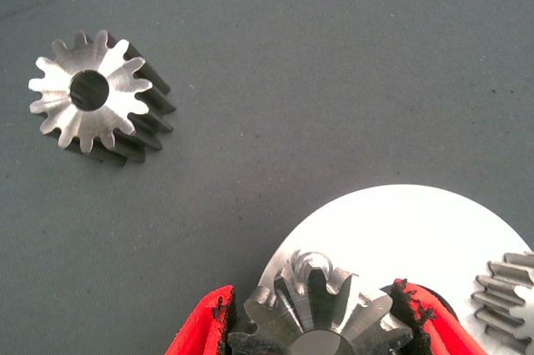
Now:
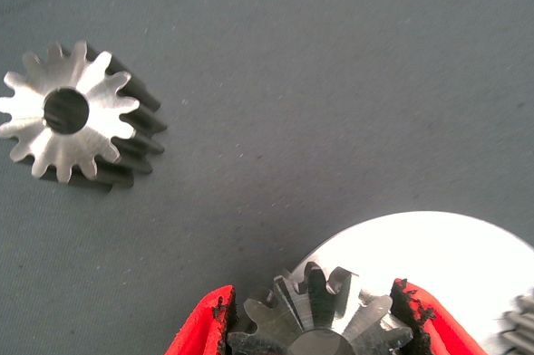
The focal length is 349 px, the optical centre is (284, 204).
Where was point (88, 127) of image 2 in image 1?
[107, 105]
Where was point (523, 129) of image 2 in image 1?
[496, 113]
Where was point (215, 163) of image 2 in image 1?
[218, 141]
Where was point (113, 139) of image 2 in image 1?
[129, 114]
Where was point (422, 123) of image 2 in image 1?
[404, 107]
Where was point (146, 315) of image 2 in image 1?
[154, 277]
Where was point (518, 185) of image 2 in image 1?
[491, 163]
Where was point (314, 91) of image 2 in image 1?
[307, 77]
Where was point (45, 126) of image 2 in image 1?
[71, 103]
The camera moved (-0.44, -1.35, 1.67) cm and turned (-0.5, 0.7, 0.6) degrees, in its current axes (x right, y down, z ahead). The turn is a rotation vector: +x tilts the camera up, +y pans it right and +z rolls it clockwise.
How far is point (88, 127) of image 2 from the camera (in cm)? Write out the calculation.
Same point in image 1: (107, 105)
Lens distortion: small
Without the rotation = (107, 105) rotated by (0.5, -0.7, -0.6) degrees = (100, 103)
Shift in y = 103 - 127 = -24 px
Pixels from centre = 103 - 204 = -101 px
Depth = (focal length × move down - pixels from centre × move ahead) / shift = (349 × (-1.35) - (-101) × 1.67) / (-24) = (-471.15 - (-168.67)) / (-24) = -302.48 / (-24) = 12.6 cm
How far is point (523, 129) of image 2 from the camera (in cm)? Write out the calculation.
Same point in image 1: (496, 113)
Lens distortion: small
Without the rotation = (496, 113) rotated by (0.5, -0.7, -0.6) degrees = (490, 108)
Shift in x = 490 - 523 = -33 px
Pixels from centre = 490 - 284 = 206 px
Depth = (focal length × move right - pixels from centre × move ahead) / shift = (349 × (-0.44) - 206 × 1.67) / (-33) = (-153.56 - 344.02) / (-33) = -497.58 / (-33) = 15.1 cm
